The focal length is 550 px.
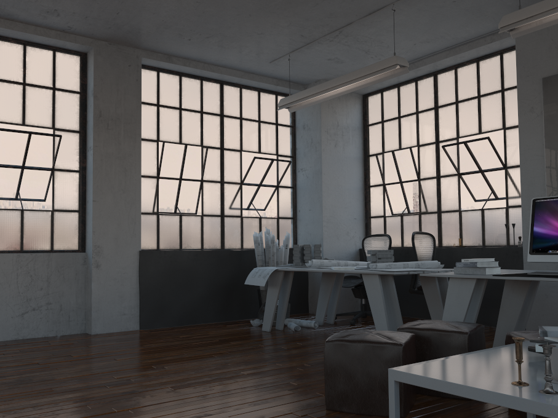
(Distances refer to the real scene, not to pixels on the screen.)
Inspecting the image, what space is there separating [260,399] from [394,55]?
3.47 metres

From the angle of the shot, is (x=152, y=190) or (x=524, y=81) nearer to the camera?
(x=524, y=81)

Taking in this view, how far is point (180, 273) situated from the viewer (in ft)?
21.3

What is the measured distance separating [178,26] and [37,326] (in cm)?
349

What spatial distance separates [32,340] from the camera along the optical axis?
5.46 m

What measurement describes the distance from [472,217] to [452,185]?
1.61 ft

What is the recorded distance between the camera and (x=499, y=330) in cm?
460

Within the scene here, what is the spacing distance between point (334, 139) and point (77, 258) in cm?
379

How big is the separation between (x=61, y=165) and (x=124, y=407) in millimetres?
3686

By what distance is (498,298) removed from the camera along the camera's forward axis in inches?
241

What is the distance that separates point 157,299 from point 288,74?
3436 millimetres

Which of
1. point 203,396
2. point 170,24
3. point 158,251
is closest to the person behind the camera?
point 203,396

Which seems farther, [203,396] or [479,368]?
[203,396]

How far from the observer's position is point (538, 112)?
5684 mm

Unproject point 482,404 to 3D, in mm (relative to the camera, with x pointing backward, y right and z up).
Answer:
(-3092, 1156, -1113)

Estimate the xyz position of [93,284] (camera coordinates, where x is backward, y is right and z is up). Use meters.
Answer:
(-5.88, -2.02, -0.83)

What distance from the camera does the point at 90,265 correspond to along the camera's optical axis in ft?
19.5

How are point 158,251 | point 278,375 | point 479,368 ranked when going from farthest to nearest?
point 158,251
point 278,375
point 479,368

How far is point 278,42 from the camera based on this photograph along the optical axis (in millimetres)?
6277

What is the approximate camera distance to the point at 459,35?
6.15 meters

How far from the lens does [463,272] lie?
4.14 metres

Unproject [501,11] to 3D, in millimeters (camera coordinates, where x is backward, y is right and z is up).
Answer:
(-5562, 2240, 1983)

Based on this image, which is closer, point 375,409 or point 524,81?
point 375,409
